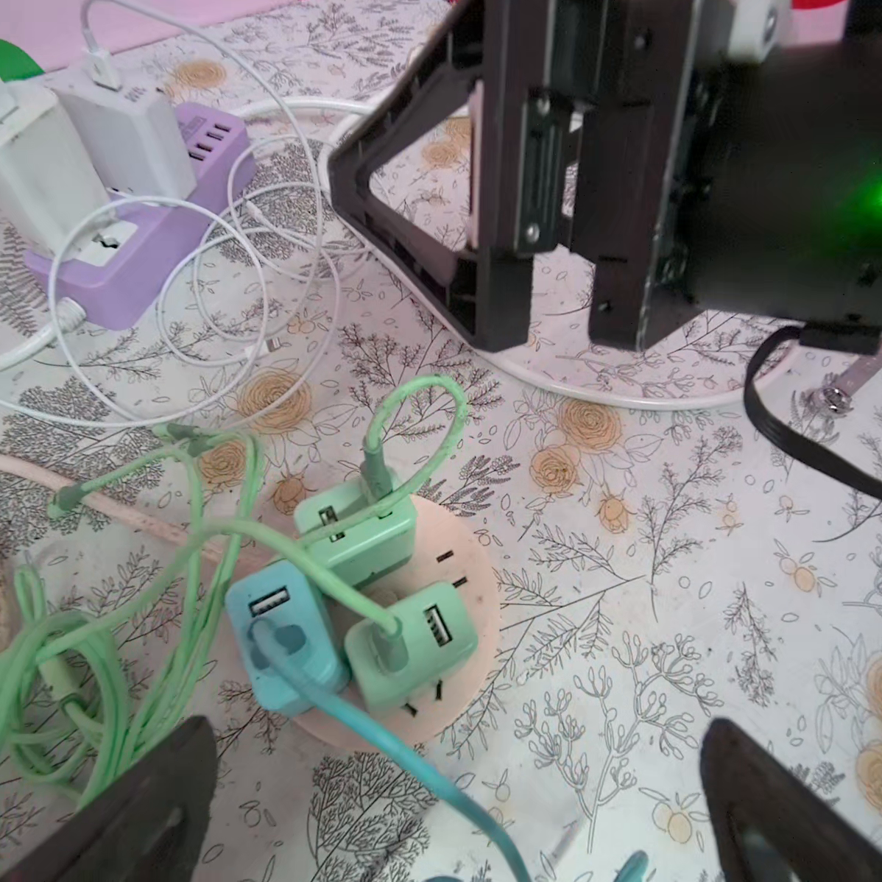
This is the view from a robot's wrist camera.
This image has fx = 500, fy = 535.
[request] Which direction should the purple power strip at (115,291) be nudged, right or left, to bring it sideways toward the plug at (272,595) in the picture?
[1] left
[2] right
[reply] [2] right
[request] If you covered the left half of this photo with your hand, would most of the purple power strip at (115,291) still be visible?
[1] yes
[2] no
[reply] [2] no
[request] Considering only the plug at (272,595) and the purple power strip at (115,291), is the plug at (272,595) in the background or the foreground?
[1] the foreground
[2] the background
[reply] [1] the foreground
